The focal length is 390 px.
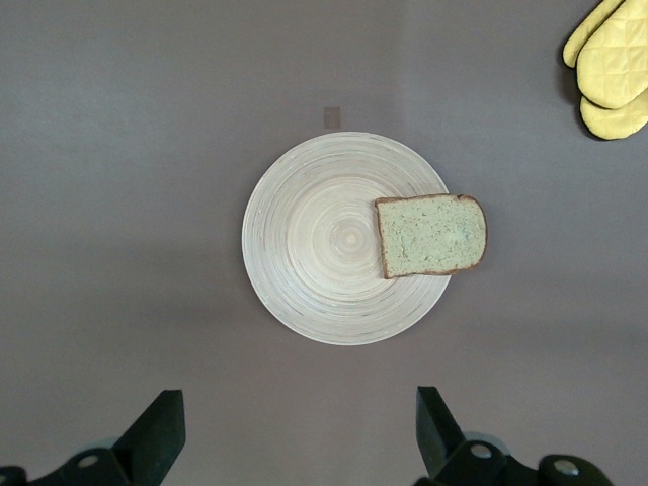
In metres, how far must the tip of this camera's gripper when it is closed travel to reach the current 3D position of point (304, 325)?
0.409

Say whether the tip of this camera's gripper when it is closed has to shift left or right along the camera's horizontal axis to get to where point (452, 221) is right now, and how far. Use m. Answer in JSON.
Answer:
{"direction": "right", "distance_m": 0.176}

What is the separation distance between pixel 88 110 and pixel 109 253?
208mm

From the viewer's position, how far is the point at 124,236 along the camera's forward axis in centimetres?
58.5

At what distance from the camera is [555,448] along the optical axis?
0.630 meters

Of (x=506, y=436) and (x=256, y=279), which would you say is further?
(x=506, y=436)

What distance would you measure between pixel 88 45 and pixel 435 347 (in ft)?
2.205

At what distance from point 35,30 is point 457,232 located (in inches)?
25.32

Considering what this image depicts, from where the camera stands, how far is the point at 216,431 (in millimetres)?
629

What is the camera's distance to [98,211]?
57.9 centimetres

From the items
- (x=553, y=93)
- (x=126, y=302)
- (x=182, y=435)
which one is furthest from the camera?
(x=126, y=302)

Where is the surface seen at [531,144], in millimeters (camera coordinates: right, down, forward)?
(294, -149, 562)

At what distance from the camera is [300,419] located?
0.626 metres

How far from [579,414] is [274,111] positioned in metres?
0.667

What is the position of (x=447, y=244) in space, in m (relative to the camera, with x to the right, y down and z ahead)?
(0.161, -0.004, 0.528)

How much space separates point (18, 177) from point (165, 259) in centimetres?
24.3

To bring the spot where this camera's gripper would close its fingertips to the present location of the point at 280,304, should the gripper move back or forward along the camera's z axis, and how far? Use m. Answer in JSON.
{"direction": "forward", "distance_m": 0.401}

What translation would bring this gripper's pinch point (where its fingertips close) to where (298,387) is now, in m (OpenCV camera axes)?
(-0.036, 0.159, 0.455)

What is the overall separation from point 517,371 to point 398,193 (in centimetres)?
34.0

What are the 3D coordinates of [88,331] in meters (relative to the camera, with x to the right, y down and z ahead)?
(-0.371, 0.131, 0.606)

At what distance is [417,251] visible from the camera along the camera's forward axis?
54.2 cm

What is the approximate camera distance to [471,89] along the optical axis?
55.3cm

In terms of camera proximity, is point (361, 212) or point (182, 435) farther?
point (361, 212)

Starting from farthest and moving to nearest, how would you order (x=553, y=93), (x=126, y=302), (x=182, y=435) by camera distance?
1. (x=126, y=302)
2. (x=553, y=93)
3. (x=182, y=435)

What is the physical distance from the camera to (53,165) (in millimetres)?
569

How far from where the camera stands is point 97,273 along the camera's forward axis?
1.944ft

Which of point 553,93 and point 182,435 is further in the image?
point 553,93
